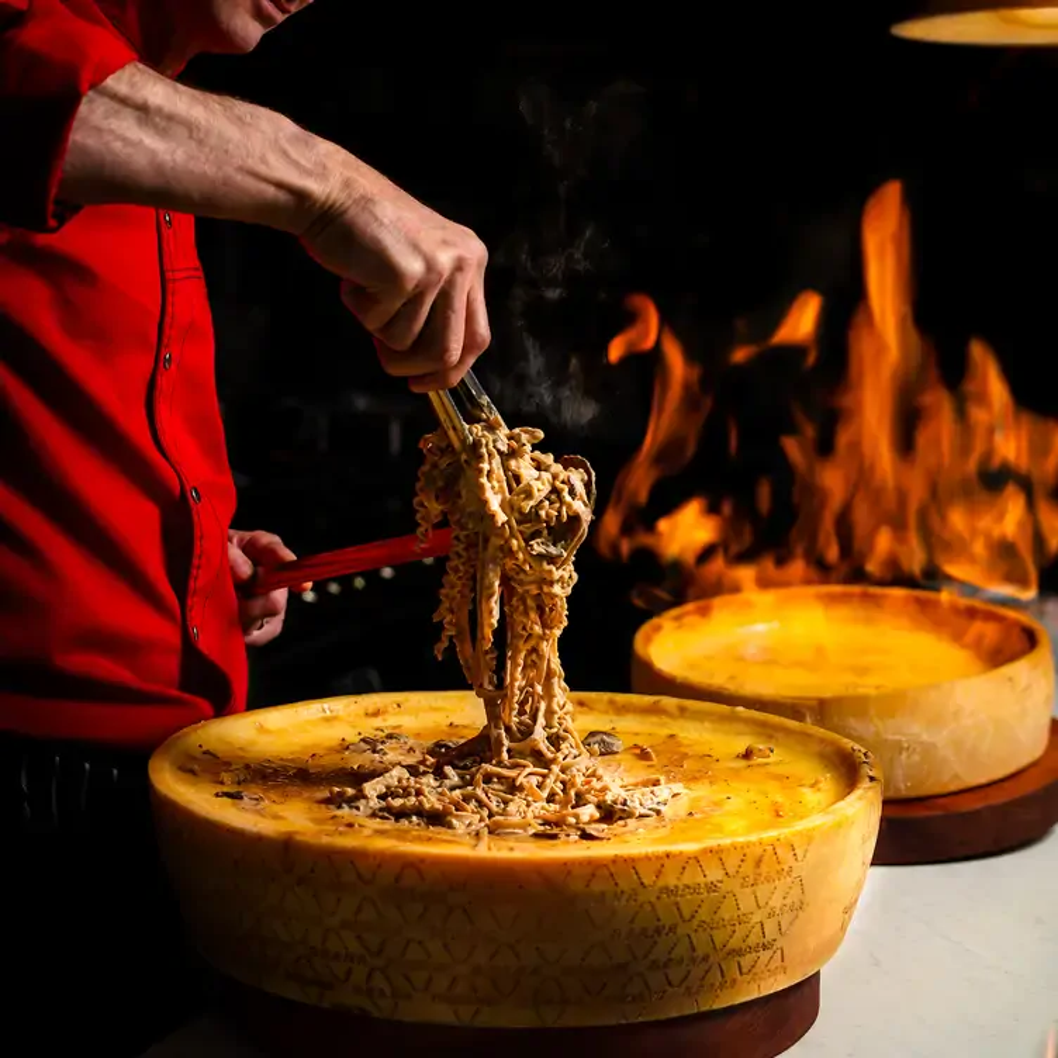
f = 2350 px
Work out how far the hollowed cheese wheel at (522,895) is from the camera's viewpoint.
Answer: Depth: 1.35 m.
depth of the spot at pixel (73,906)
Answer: It's about 1.58 m away.
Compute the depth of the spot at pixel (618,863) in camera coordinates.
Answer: It's roughly 1.35 m from the lens.
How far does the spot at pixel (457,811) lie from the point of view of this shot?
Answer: I'd estimate 1.47 m.
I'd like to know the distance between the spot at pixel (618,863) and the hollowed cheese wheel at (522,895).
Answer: Close to 0.06 m.
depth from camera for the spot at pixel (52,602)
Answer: Estimated at 1.56 m.
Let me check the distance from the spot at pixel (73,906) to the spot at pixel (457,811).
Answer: Approximately 0.29 m.
